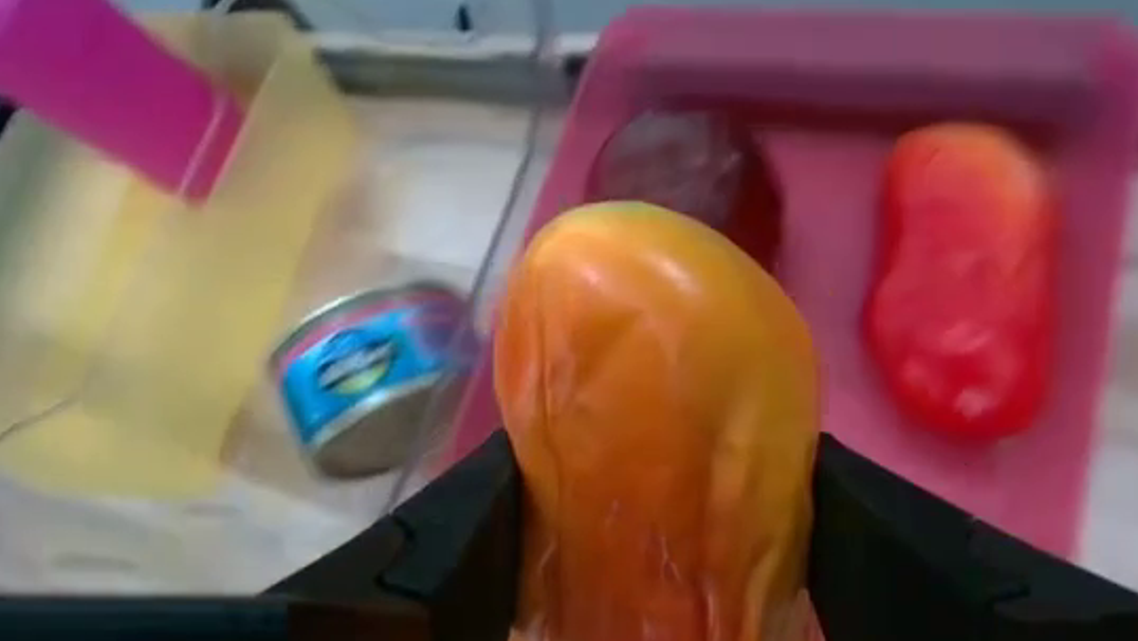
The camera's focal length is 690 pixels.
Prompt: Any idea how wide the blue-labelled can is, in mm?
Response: approx. 72 millimeters

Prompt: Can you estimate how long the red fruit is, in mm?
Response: approx. 106 millimeters

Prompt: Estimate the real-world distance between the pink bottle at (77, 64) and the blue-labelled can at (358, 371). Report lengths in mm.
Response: approx. 236 millimeters

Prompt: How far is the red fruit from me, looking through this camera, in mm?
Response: approx. 215 millimeters

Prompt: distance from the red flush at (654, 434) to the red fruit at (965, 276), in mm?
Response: approx. 175 millimeters

